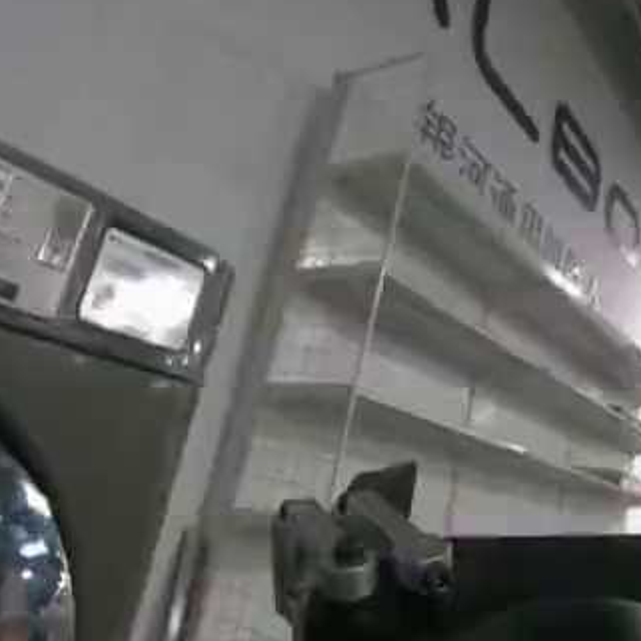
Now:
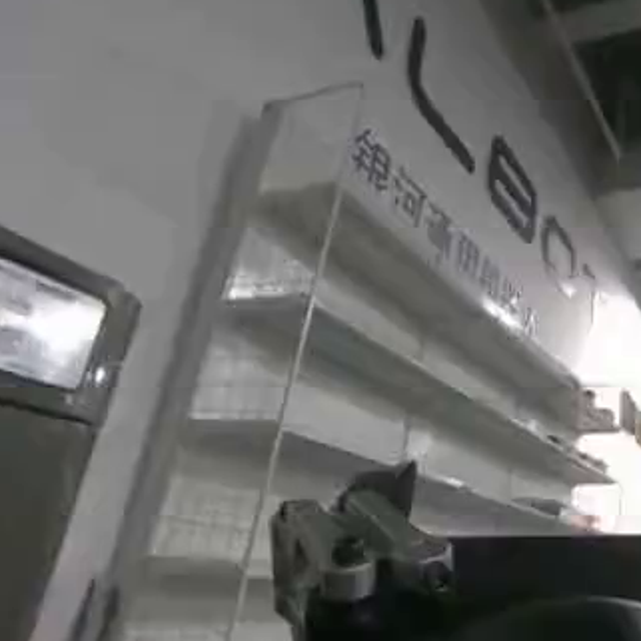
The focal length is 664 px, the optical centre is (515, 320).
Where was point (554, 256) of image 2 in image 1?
[617, 225]
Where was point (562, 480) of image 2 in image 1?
[623, 449]
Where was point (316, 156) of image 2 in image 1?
[385, 127]
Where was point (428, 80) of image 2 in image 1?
[492, 49]
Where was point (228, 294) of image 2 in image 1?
[303, 263]
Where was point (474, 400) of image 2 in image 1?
[538, 368]
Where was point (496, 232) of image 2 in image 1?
[559, 201]
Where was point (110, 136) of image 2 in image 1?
[193, 112]
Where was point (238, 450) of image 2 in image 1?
[315, 412]
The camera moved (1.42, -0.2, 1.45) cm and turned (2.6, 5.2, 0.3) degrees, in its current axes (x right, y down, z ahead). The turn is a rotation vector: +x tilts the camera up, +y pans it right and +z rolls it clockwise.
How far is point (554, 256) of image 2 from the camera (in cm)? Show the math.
Same point in image 1: (617, 225)
Lens distortion: small
With the camera's turn undone = (617, 225) rotated by (-2.6, -5.2, -0.3) degrees = (555, 256)
Parallax in x = 555 - 554 = 1 px, too small to triangulate
Depth by eye ~ 425.9 cm
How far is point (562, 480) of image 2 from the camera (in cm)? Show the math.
Same point in image 1: (623, 449)
Lens distortion: small
With the camera's turn undone = (623, 449) rotated by (-2.6, -5.2, -0.3) degrees = (563, 479)
Parallax in x = 563 - 562 = 1 px, too small to triangulate
Depth by eye ~ 422.7 cm
